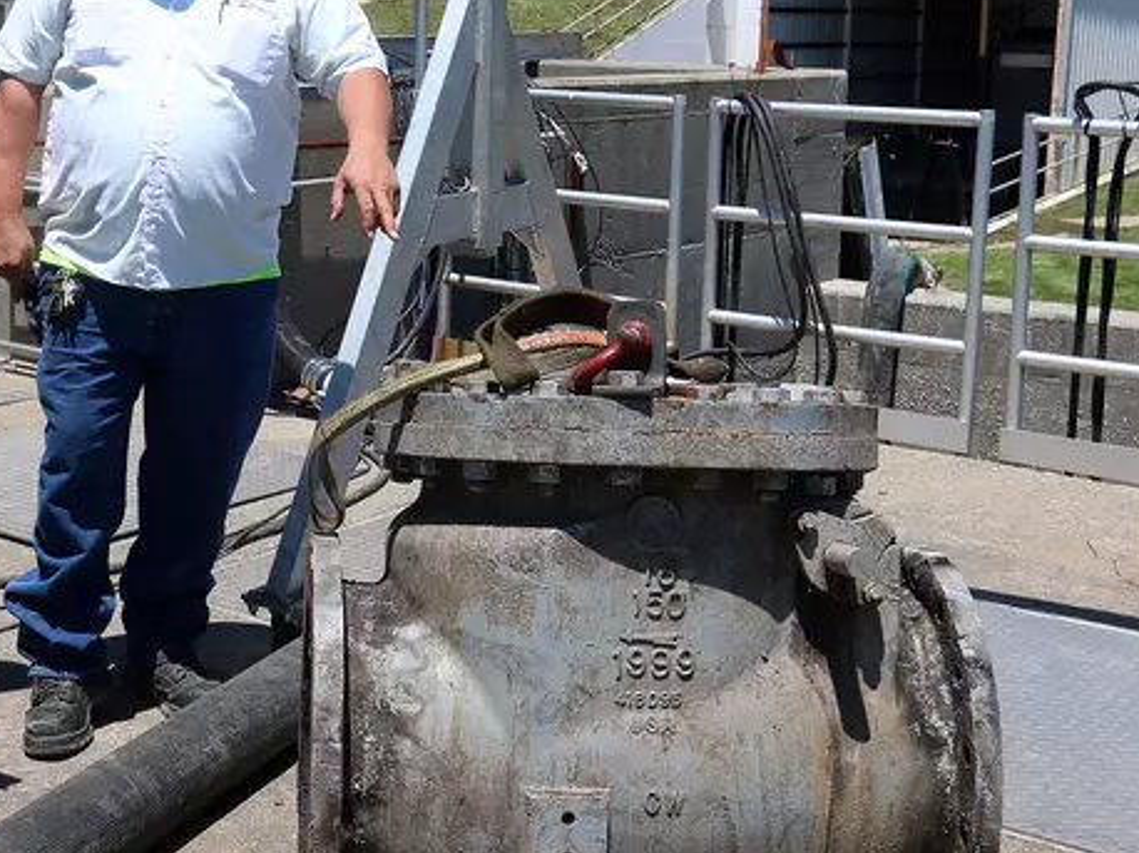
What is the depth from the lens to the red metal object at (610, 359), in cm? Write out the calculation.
Edge pixels: (571, 377), (652, 338)
True span parallel to the image plane ~ 13.9 cm
Span in the image = sqrt((652 - 571)**2 + (377 - 338)**2) = 90 px
Focal length ~ 1960 px
Distance from the camera = focal length * true span / span in the image = 1960 * 13.9 / 90 = 302.7 cm
